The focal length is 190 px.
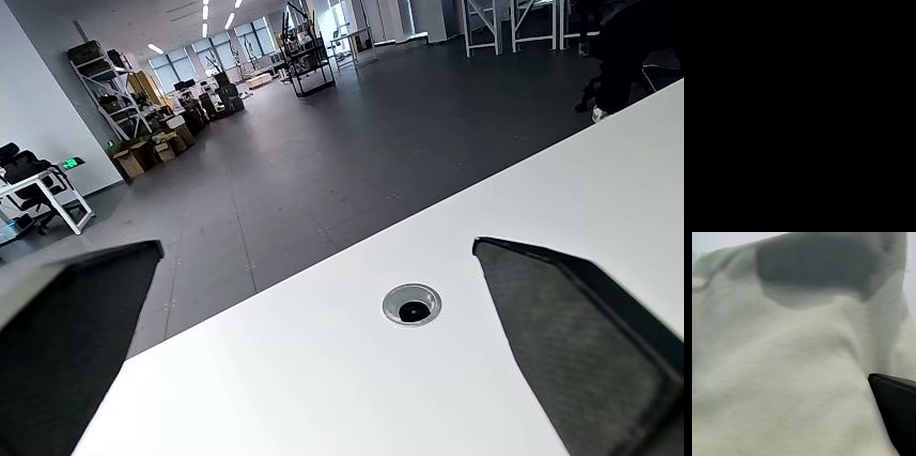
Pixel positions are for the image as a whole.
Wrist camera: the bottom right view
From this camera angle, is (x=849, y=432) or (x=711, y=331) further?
(x=711, y=331)

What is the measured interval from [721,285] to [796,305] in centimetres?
4.8

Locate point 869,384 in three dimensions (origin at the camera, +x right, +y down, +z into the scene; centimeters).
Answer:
(2.9, 1.8, 8.8)

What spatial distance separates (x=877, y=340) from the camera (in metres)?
0.101

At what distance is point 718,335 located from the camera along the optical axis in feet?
0.310

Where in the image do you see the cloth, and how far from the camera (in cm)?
[786,393], 7.2 cm

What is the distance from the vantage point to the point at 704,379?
79 millimetres

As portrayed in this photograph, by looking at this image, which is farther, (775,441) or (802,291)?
(802,291)

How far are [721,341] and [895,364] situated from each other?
0.087m

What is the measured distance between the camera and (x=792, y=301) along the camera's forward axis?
106 mm

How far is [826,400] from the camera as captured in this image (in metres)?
0.074

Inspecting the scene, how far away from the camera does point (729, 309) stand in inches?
4.09

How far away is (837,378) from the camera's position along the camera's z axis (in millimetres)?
84

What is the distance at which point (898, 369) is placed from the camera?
0.329 ft

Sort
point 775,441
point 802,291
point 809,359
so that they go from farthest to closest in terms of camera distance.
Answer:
1. point 802,291
2. point 809,359
3. point 775,441

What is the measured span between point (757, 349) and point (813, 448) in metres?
0.047

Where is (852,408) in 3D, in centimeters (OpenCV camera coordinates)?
(2.0, 2.6, 7.7)

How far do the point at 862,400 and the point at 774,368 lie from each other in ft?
0.129
